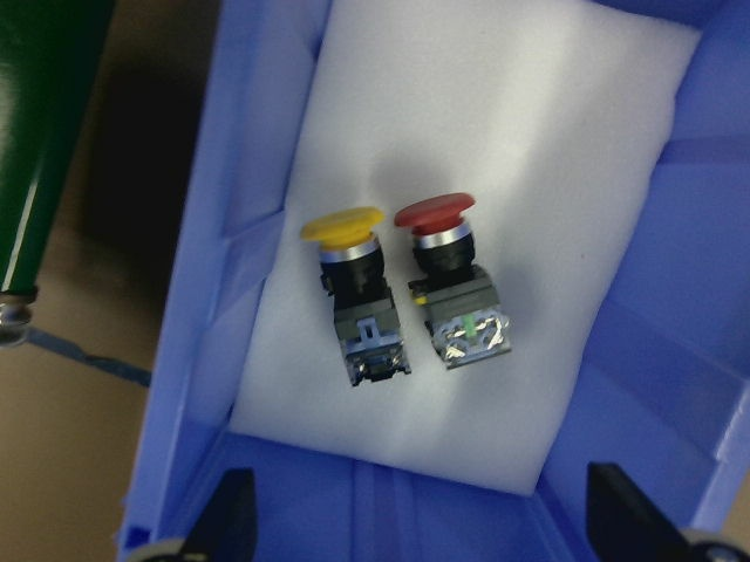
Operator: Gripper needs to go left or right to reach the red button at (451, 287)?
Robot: right
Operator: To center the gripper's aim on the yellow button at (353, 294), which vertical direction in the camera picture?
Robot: up
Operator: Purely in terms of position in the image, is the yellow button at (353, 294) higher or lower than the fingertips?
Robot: higher
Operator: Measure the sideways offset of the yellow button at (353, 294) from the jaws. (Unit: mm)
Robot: left by 23
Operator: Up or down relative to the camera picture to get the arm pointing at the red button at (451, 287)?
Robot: up
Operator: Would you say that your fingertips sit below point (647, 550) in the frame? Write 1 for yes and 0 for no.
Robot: 0
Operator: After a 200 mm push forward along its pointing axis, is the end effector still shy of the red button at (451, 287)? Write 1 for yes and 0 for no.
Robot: 0
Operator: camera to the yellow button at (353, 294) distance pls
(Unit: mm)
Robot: 250
